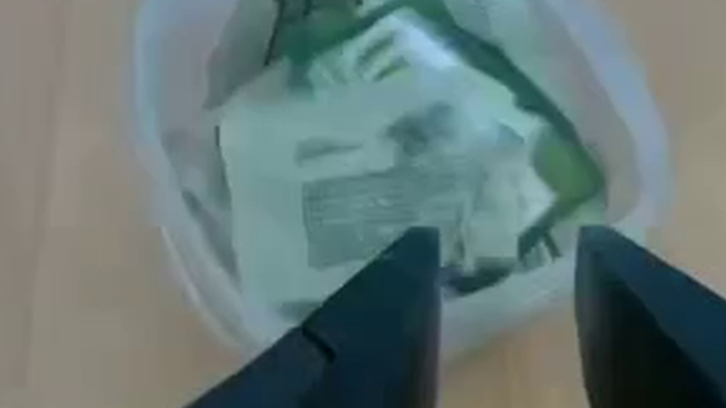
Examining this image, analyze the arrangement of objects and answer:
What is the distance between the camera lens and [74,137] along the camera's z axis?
0.648 ft

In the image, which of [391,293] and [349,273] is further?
[349,273]

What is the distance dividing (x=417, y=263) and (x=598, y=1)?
0.161 m

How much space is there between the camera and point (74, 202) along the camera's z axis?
0.189 metres

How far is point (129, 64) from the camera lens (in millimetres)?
209

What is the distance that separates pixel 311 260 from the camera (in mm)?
139

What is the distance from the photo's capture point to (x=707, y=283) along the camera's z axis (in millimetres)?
187

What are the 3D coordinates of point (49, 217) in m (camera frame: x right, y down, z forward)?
(-0.070, 0.003, 0.187)

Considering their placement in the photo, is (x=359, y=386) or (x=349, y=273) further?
(x=349, y=273)

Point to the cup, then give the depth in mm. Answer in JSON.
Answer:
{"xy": [182, 207], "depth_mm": 140}

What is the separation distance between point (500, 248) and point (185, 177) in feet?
0.185

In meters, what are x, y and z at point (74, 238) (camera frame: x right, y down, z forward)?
(-0.063, 0.007, 0.185)

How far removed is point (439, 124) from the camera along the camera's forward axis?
14.2cm

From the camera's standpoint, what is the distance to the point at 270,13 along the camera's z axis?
15.4cm

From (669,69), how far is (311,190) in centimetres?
12.5

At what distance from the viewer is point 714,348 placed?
7.0cm
